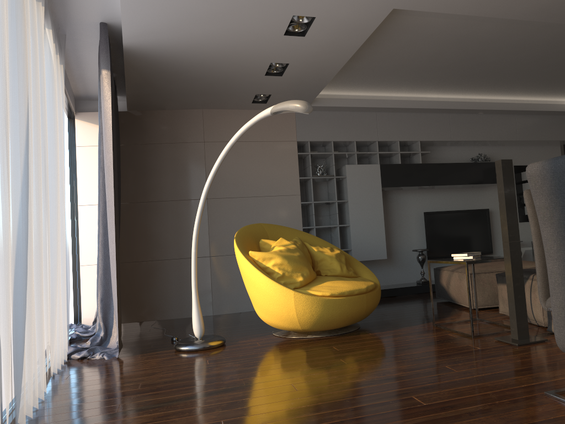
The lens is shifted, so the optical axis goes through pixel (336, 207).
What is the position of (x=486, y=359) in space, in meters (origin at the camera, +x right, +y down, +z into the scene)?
(0.91, 0.92, 2.94)

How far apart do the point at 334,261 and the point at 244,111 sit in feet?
8.37

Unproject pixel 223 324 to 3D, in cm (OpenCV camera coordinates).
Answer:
(-117, 122, 504)

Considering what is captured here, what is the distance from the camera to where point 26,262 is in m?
2.26

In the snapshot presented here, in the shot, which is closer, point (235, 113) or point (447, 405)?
point (447, 405)

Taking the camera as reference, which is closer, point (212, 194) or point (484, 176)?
point (212, 194)

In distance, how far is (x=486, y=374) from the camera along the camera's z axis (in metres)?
2.64

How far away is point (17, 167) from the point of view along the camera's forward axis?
2.27 m

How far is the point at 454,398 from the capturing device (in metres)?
2.29

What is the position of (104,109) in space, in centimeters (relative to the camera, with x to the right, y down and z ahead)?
(-187, -79, 392)

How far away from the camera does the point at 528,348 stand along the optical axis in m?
3.14

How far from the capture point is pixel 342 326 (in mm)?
3995

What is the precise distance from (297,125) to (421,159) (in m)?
2.03

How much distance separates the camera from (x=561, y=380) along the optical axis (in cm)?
245

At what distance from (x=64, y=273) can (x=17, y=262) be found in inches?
64.1

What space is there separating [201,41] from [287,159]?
2.36 m

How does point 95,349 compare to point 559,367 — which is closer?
point 559,367

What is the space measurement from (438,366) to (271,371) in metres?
1.03

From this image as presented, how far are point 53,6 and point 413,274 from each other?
529 centimetres

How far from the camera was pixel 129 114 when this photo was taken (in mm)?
5809

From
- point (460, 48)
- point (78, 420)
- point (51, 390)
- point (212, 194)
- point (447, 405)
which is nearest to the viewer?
point (447, 405)

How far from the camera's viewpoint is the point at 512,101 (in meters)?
7.23

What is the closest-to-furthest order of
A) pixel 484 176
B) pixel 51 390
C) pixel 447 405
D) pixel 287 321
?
pixel 447 405 < pixel 51 390 < pixel 287 321 < pixel 484 176
